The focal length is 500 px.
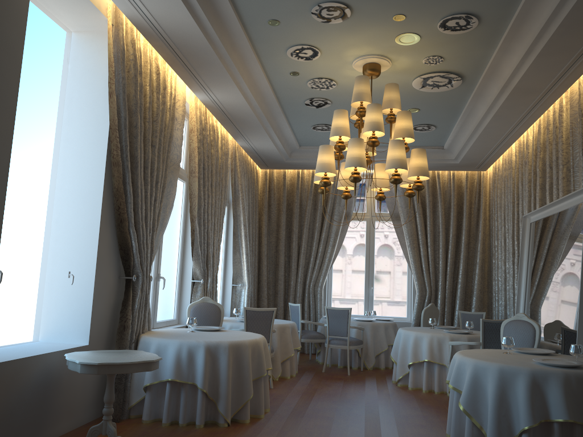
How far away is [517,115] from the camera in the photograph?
744 centimetres

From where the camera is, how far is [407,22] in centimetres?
549

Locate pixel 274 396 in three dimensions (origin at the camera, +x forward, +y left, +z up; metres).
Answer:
(6.52, 0.22, -2.30)

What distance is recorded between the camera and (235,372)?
17.3 ft

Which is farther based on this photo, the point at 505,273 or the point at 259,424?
the point at 505,273

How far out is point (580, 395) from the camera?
4.14 meters

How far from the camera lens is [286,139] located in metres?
9.82

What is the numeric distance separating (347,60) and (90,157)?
3356mm

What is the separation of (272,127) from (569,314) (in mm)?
5348

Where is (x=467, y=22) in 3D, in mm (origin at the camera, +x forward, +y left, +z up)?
(5405, -1886, 2100)

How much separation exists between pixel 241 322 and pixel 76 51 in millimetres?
4464

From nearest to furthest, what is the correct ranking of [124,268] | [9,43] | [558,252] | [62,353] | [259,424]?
[9,43], [62,353], [259,424], [124,268], [558,252]

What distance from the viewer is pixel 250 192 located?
1054 cm

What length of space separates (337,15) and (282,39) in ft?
2.82

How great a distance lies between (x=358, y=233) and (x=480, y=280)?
302 inches

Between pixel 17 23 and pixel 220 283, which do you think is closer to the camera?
pixel 17 23

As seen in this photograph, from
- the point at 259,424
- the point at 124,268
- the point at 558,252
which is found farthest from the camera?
the point at 558,252

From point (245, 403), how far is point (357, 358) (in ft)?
14.0

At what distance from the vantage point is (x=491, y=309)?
1056cm

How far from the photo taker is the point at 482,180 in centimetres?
1088

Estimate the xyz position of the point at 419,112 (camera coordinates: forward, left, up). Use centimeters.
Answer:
(824, -210, 172)

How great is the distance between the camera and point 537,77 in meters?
6.10

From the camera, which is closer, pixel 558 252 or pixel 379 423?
pixel 379 423
